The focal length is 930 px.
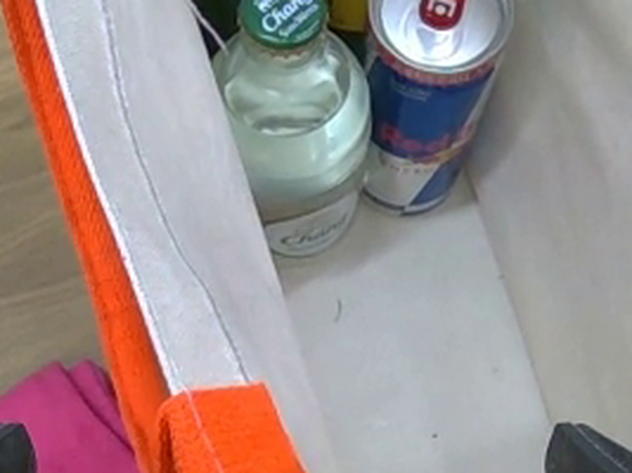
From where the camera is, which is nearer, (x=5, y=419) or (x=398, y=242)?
(x=5, y=419)

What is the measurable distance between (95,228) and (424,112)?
0.189 m

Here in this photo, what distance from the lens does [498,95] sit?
40.3 centimetres

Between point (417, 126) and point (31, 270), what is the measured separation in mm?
198

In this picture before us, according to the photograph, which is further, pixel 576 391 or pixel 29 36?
pixel 576 391

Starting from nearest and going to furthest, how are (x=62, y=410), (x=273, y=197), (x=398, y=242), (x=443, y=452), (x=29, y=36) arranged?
(x=29, y=36) < (x=273, y=197) < (x=62, y=410) < (x=443, y=452) < (x=398, y=242)

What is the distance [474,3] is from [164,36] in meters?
0.129

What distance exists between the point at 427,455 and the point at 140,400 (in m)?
0.247

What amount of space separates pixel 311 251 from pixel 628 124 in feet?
0.499

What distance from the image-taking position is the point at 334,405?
41.5 centimetres

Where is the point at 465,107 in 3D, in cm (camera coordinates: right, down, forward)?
(5.7, -4.8, 35.9)

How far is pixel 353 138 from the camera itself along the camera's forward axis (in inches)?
13.49

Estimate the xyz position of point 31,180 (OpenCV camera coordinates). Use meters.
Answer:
(-0.138, -0.026, 0.456)

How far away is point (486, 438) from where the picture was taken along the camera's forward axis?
0.411 m

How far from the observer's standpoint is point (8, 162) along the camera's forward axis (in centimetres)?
45.9

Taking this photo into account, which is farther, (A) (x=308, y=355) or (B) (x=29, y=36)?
(A) (x=308, y=355)

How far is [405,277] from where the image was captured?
0.439 metres

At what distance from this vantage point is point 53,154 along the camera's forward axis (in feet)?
0.668

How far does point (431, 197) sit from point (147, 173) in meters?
0.238

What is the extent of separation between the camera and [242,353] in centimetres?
20.3

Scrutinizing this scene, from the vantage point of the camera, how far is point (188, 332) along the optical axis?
18.8 cm

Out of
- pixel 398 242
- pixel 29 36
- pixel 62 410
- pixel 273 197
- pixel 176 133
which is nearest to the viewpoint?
pixel 29 36

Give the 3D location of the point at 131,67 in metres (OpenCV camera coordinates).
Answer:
(-0.045, -0.041, 0.231)
